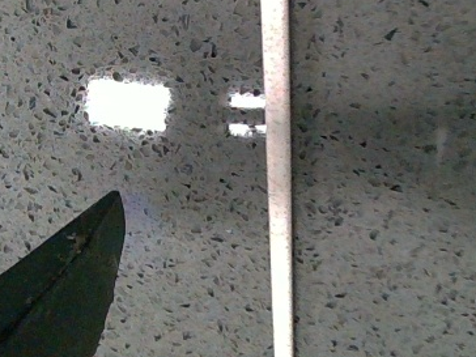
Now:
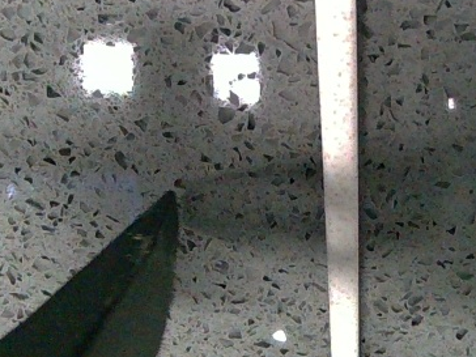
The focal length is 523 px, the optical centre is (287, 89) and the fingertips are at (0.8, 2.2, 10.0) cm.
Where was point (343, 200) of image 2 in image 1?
[277, 113]
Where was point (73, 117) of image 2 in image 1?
[85, 43]
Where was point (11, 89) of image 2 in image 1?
[41, 21]
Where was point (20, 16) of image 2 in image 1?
out of view
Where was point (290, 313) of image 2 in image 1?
[240, 211]
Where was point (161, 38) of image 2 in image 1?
out of view
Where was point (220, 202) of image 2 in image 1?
[189, 114]
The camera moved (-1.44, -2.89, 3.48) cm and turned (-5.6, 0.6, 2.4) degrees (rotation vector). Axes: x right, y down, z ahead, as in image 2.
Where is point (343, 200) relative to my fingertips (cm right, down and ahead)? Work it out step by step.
Same point in image 1: (277, 113)
Lens distortion: small
With the camera's turn undone = (277, 113) rotated by (5.6, -0.6, -2.4) degrees = (271, 62)
Parallax in y = 62 - 200 = -138 px
Pixels from centre = 62 - 89 = -27 px
Depth = (focal length * move down - pixels from centre * move ahead) / parallax = (523 * (-2.89) - (-27) * 3.48) / (-138) = (-1511.47 - (-93.96)) / (-138) = -1417.51 / (-138) = 10.3 cm
Right of the camera = (x - centre x) * depth / focal length = (343 - 287) * 10.3 / 523 = 1.1 cm
Down from the camera = (y - centre y) * depth / focal length = (200 - 89) * 10.3 / 523 = 2.2 cm
Offset = (right, down, depth) - fingertips = (1.1, 2.2, 10.3) - (0.8, 2.2, 10.0) = (0.3, 0.0, 0.3) cm
Between the fingers? yes
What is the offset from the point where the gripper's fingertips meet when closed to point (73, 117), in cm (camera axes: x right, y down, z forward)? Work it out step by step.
Same point in image 1: (85, 43)
Lens distortion: small
With the camera's turn undone = (85, 43) rotated by (5.6, -0.6, -2.4) degrees = (73, -1)
Parallax in y = -1 - 117 = -118 px
Pixels from centre = -1 - 89 = -90 px
Depth = (focal length * move down - pixels from centre * move ahead) / parallax = (523 * (-2.89) - (-90) * 3.48) / (-118) = (-1511.47 - (-313.2)) / (-118) = -1198.27 / (-118) = 10.2 cm
Right of the camera = (x - centre x) * depth / focal length = (73 - 287) * 10.2 / 523 = -4.2 cm
Down from the camera = (y - centre y) * depth / focal length = (117 - 89) * 10.2 / 523 = 0.5 cm
Offset = (right, down, depth) - fingertips = (-4.2, 0.5, 10.2) - (0.8, 2.2, 10.0) = (-5.0, -1.7, 0.2) cm
Between the fingers? no
